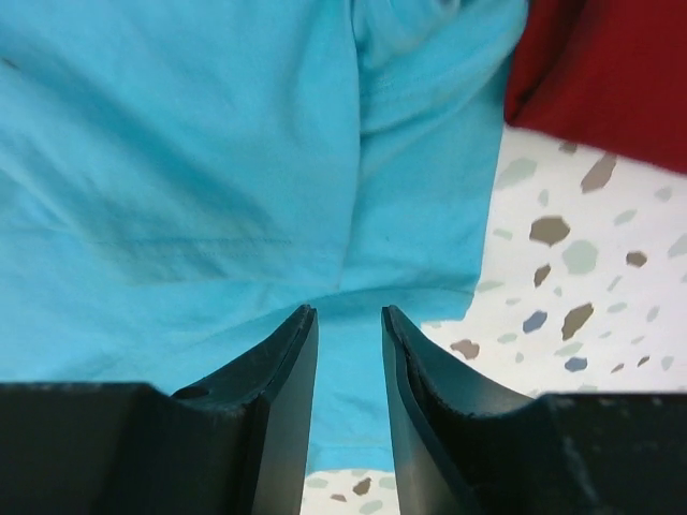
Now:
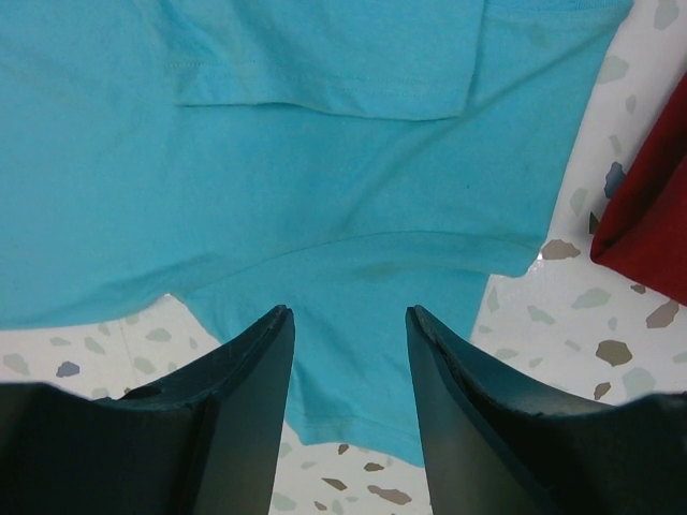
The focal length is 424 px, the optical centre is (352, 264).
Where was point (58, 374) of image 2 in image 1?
out of view
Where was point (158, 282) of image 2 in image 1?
out of view
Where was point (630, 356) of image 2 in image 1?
[568, 230]
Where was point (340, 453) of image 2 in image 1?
hidden
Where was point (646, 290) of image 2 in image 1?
[577, 148]
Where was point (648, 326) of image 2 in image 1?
[584, 191]
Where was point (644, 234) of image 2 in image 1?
[568, 74]
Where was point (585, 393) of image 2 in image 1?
[525, 282]
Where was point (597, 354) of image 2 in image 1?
[531, 237]
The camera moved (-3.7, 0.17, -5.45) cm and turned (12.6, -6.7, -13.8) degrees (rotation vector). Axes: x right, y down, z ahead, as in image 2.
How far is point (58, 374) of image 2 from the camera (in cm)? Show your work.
Match in image 1: out of view, so can't triangulate
Estimated depth ≈ 29.0 cm
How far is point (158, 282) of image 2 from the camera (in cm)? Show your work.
Match in image 1: out of view, so can't triangulate
Estimated depth ≈ 25.9 cm
